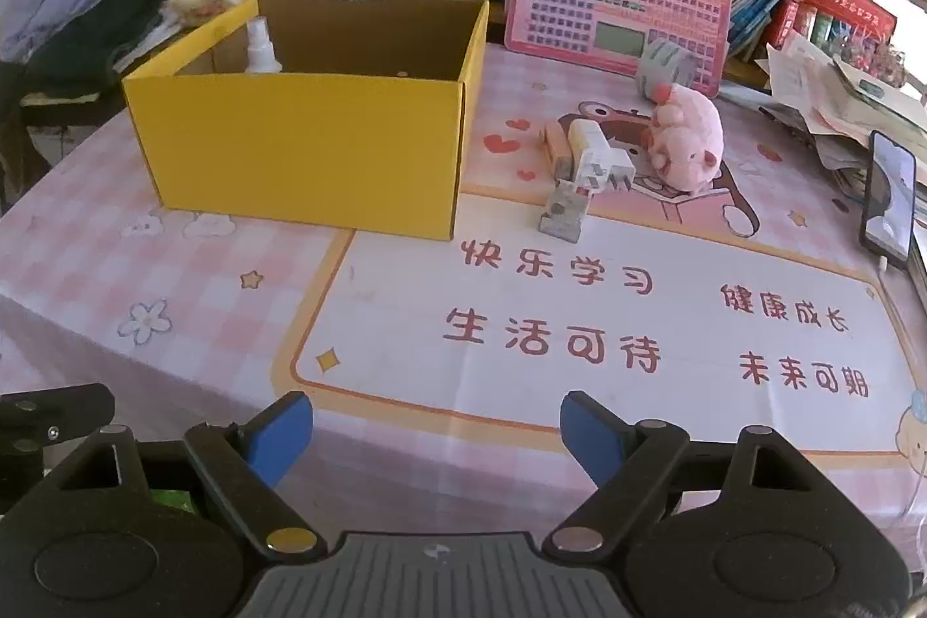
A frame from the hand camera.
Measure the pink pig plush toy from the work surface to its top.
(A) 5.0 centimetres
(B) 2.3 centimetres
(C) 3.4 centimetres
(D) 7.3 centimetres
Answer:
(D)
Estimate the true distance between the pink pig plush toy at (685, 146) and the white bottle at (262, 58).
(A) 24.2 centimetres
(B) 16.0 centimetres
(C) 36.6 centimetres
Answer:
(C)
